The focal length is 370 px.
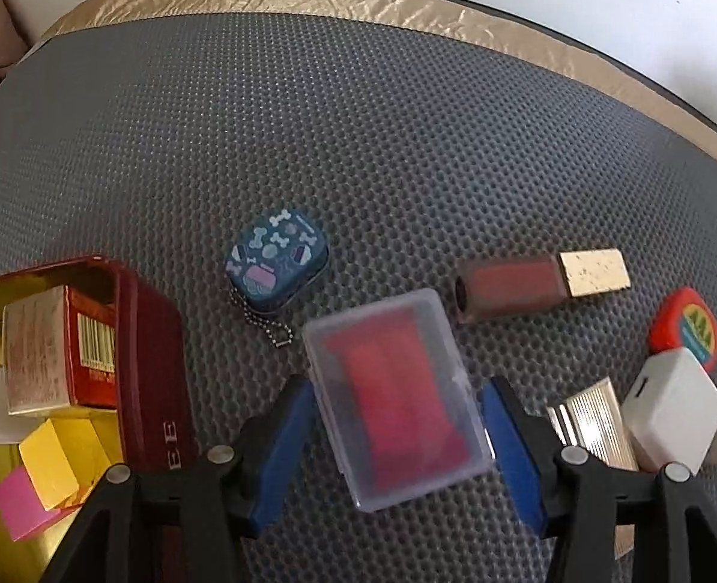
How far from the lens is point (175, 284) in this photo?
0.150 meters

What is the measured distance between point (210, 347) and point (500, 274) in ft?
0.386

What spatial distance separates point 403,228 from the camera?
16.0 centimetres

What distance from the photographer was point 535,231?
0.521 feet

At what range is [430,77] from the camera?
0.629ft

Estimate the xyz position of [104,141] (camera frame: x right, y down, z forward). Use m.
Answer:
(-0.164, -0.091, 0.178)

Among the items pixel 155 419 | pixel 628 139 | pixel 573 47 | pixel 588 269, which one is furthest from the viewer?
pixel 573 47

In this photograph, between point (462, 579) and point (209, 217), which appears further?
point (209, 217)

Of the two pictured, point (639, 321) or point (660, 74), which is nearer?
point (639, 321)

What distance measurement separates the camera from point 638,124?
188mm

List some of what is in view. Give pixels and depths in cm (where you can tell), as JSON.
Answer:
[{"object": "blue bone-print tin", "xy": [278, 259], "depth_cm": 12.8}, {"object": "brown-and-gold bar", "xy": [542, 280], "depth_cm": 12.7}, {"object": "ribbed silver case", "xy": [590, 425], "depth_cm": 11.7}, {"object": "red-orange tape measure", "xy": [686, 329], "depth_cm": 12.9}, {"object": "white box", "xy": [674, 410], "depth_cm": 10.6}, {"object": "red-and-tan box", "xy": [56, 350]}]

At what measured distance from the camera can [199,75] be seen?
194 millimetres

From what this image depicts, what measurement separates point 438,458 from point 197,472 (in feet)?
0.225

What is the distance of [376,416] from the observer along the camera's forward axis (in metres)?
0.108

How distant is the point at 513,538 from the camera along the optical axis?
11.5 cm

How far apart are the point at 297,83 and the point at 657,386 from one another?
0.799ft

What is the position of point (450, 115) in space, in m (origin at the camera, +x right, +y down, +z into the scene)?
(0.049, -0.096, 0.181)

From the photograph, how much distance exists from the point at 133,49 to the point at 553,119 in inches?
12.58
